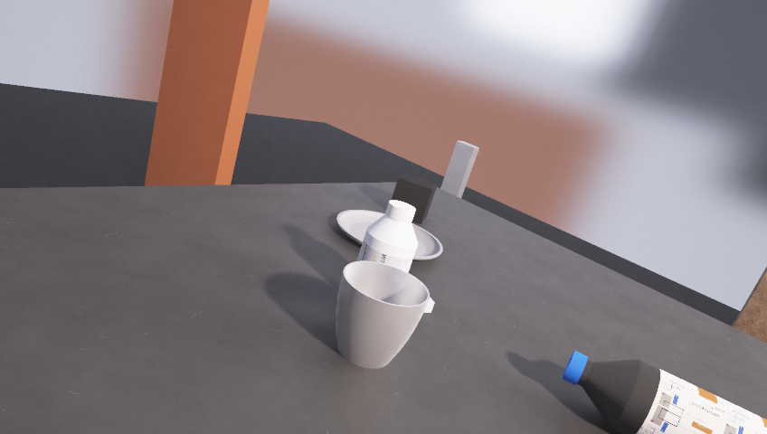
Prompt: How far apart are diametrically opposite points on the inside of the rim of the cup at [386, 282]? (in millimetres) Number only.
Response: 77

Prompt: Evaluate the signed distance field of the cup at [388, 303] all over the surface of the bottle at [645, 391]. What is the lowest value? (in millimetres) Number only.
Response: 152

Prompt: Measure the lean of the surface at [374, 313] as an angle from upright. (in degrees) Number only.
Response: 4

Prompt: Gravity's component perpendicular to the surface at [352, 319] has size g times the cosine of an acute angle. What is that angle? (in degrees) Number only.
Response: 82

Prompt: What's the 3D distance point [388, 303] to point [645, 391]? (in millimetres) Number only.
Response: 240

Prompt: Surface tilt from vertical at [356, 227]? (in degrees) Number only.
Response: 89

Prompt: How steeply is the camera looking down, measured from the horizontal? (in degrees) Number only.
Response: 17

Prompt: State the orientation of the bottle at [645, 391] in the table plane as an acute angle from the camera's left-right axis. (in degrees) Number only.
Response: 28

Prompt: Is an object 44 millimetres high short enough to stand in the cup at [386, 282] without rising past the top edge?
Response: yep

